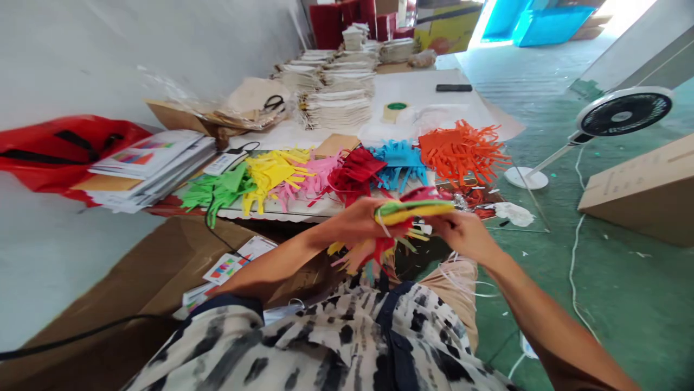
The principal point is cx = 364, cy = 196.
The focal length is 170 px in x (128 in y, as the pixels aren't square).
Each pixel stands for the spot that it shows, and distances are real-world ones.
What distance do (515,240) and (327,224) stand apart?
4.884 feet

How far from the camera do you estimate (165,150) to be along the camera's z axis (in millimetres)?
540

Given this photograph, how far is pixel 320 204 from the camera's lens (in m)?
0.472

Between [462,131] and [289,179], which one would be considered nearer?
[289,179]

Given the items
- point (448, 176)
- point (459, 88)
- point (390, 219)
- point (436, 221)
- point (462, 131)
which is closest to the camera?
point (390, 219)

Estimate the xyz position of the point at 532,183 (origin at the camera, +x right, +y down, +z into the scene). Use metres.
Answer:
(1.334, -0.132, 1.352)

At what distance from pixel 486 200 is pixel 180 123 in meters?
1.573

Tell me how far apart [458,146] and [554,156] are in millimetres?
1264

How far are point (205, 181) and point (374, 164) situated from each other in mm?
564

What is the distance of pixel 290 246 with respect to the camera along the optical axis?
0.794 ft

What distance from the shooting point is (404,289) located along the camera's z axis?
50.9 centimetres

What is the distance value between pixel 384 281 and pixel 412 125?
0.685 meters

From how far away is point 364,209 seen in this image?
0.786ft

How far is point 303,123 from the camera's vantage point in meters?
0.689

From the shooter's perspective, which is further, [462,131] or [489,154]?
[462,131]

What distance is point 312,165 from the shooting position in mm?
522

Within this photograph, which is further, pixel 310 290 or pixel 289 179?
pixel 310 290

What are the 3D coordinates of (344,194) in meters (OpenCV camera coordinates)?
(-0.056, -0.007, 0.471)

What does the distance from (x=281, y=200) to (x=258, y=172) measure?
13.3 centimetres

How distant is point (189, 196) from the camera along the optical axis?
0.543 metres

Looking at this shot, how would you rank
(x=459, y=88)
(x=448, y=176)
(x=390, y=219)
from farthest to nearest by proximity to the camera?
(x=459, y=88), (x=448, y=176), (x=390, y=219)

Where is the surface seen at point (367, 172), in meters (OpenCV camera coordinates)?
(0.008, -0.082, 0.448)

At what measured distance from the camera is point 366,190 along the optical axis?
0.464 m
